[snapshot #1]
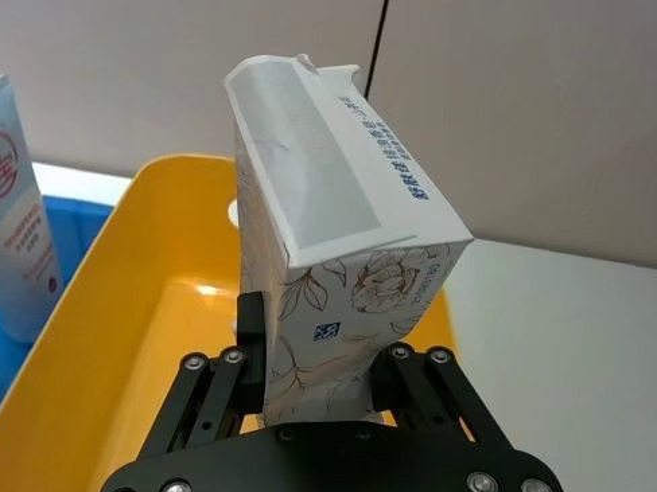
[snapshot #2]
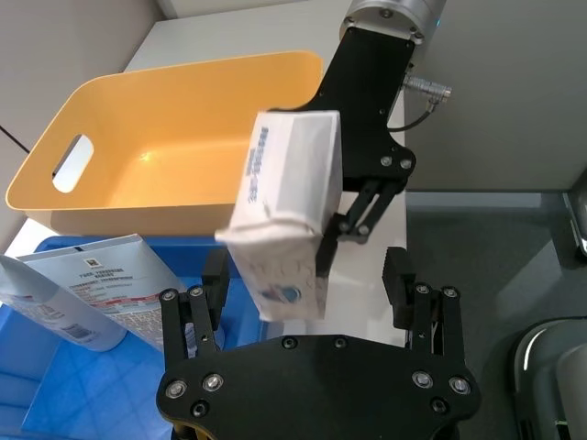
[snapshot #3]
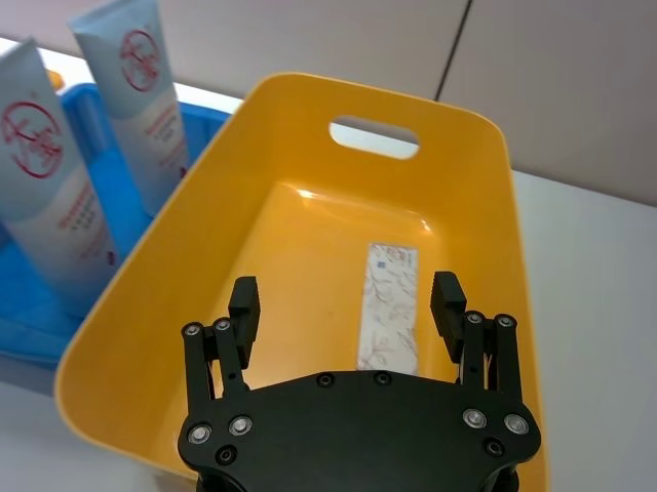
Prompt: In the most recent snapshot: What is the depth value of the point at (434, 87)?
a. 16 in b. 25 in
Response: a

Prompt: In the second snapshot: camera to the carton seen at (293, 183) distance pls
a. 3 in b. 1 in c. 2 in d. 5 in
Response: d

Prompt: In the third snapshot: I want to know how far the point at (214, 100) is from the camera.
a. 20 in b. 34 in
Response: a

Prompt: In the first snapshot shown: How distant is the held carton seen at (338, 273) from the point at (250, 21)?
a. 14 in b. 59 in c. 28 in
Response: a

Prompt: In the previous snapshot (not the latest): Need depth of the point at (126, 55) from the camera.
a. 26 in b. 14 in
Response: a

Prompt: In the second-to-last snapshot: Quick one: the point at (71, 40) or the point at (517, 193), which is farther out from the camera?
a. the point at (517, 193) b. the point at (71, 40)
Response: a

